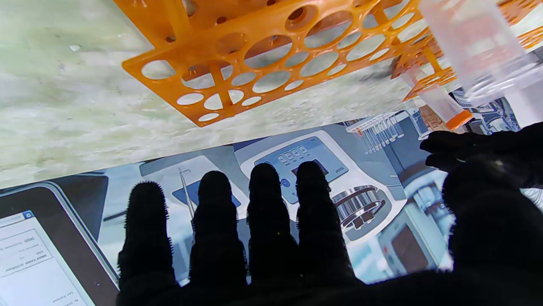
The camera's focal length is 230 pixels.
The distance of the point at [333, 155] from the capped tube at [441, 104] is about 19.8 inches.
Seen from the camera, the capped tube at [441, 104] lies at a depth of 14.0 inches.
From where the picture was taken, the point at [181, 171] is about 21.2 inches away.
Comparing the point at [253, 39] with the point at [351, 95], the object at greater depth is the point at [351, 95].
